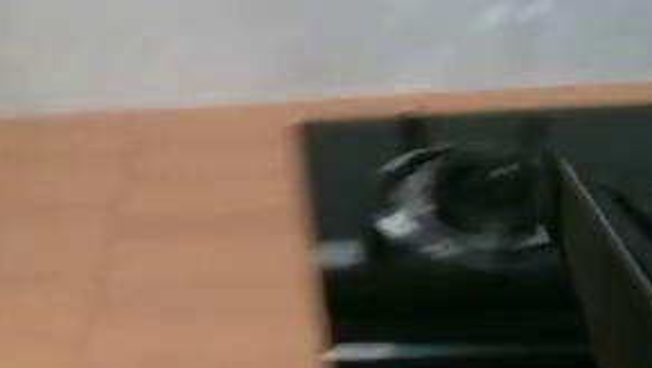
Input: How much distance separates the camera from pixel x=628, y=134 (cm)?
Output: 88.3
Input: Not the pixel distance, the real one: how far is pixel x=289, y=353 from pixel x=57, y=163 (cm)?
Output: 38.5
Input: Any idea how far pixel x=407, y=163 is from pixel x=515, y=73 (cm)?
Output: 27.9
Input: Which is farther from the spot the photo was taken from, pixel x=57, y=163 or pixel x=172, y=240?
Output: pixel x=57, y=163
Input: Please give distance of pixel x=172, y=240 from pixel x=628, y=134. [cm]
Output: 52.8
